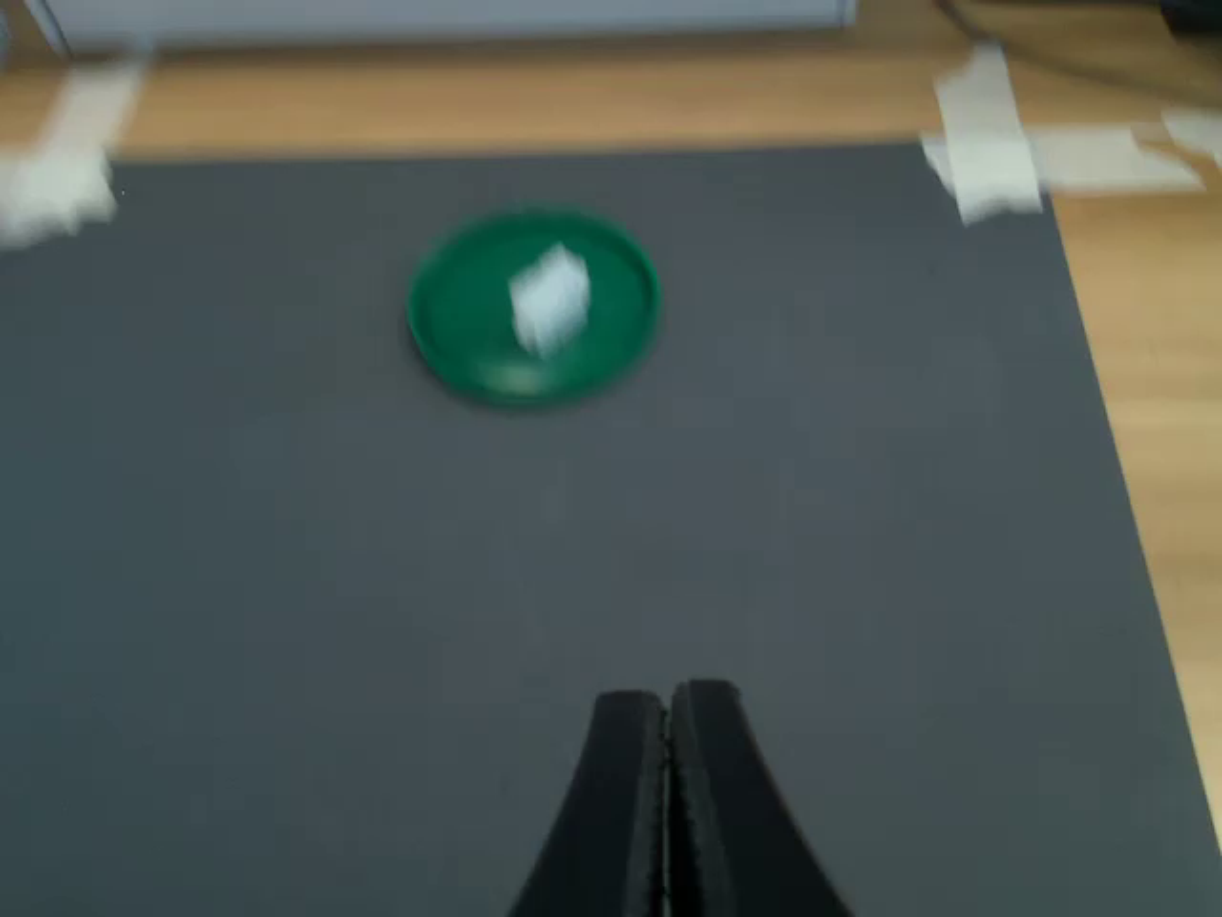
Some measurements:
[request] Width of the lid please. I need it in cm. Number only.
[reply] 8.9
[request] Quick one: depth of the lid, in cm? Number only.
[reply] 40.4
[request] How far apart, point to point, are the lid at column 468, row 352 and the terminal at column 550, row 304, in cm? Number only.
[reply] 3.5
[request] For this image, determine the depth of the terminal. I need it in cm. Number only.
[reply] 39.1
